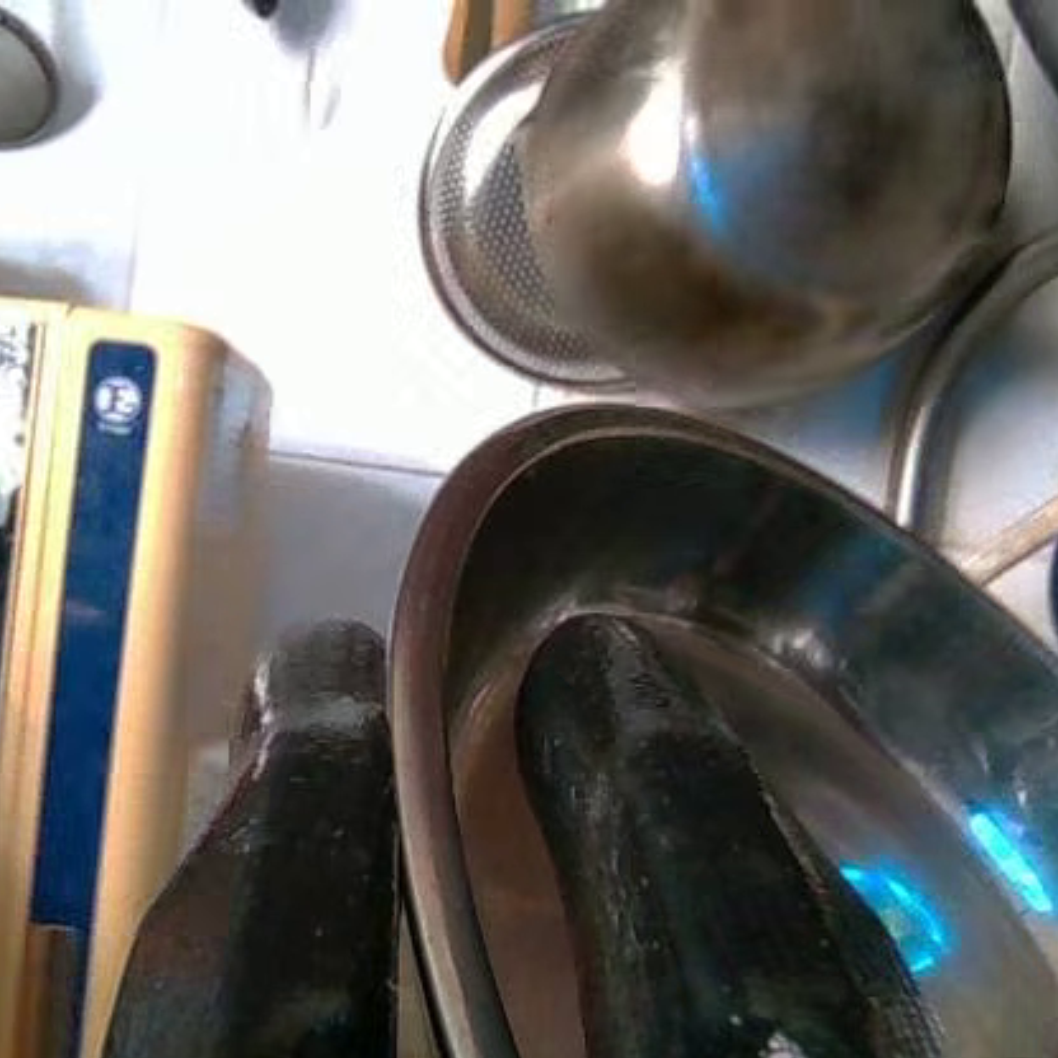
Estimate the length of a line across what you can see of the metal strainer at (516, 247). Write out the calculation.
True size ≈ 13.4 cm
Edge pixels: (492, 57), (532, 374)
Size in the image = √((532 - 492)² + (374 - 57)²) = 320 px
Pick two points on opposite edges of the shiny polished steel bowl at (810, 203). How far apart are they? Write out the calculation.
True size ≈ 16.7 cm
Edge pixels: (527, 203), (1000, 203)
Size in the image = 1000 - 527 = 473 px
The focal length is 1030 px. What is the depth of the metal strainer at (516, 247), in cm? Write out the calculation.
Depth = focal length × true size / size in the image = 1030 × 13.4 / 320 = 43.1 cm
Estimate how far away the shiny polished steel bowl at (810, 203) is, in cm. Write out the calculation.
Depth = focal length × true size / size in the image = 1030 × 16.7 / 473 = 36.4 cm
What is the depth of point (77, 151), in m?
0.480
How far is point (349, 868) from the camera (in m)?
0.067
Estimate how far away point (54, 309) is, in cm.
28.7
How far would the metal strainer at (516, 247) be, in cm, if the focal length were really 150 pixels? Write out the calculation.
Depth = focal length × true size / size in the image = 150 × 13.4 / 320 = 6.3 cm
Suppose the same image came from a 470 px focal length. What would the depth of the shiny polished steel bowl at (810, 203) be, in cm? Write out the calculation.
Depth = focal length × true size / size in the image = 470 × 16.7 / 473 = 16.6 cm
